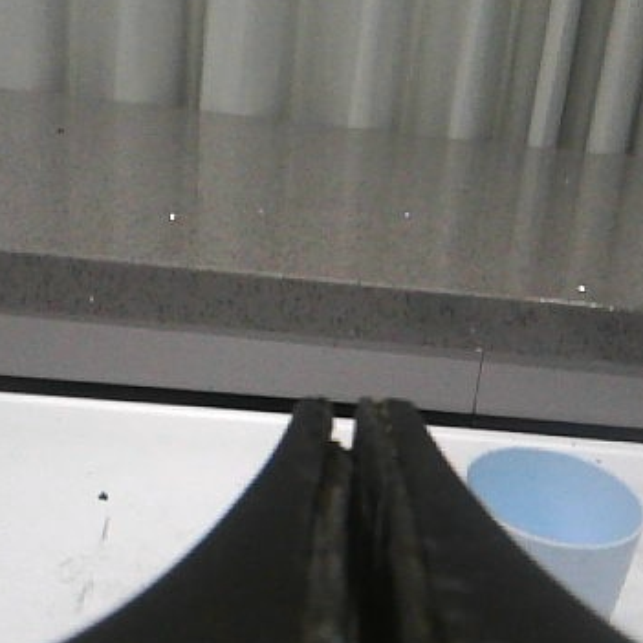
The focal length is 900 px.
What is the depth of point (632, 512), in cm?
38.0
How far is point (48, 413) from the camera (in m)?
0.57
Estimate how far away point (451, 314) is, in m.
0.58
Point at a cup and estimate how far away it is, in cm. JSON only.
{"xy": [572, 515], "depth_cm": 41.1}
